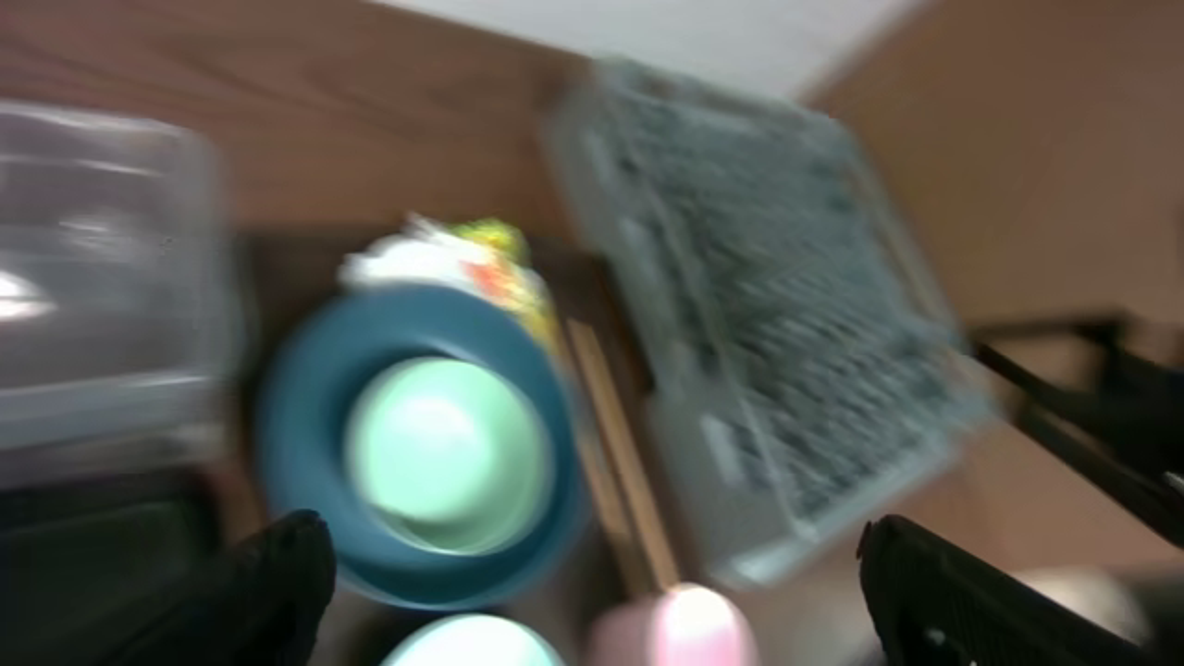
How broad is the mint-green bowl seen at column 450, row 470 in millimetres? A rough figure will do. 129 millimetres
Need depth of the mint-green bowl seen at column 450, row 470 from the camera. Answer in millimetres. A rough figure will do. 404 millimetres
